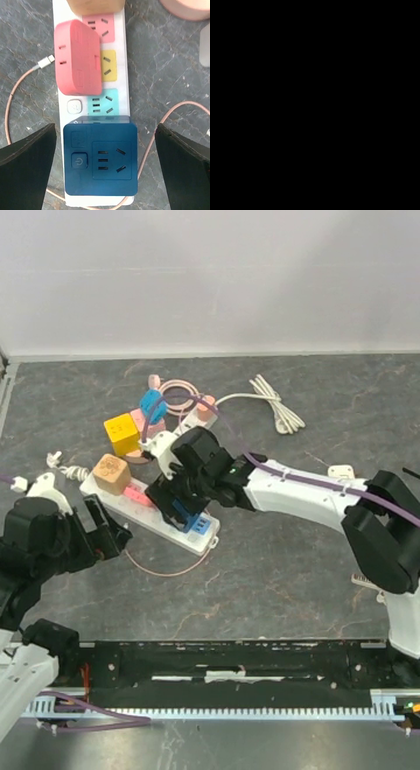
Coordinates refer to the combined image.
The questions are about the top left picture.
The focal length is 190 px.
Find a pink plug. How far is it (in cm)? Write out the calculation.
Pixel: (77, 58)
Opposite edges: (75, 19), (79, 94)
Span in the image = √((79 - 75)² + (94 - 19)²) = 75 px
Physical span ≈ 6.3 cm
Depth = focal length · physical span / span in the image = 190 · 6.3 / 75 = 16.0 cm
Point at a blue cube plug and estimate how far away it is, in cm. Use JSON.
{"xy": [100, 158], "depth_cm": 14.9}
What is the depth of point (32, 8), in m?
0.236
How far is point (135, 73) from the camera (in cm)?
23.3
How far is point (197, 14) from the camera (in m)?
0.211
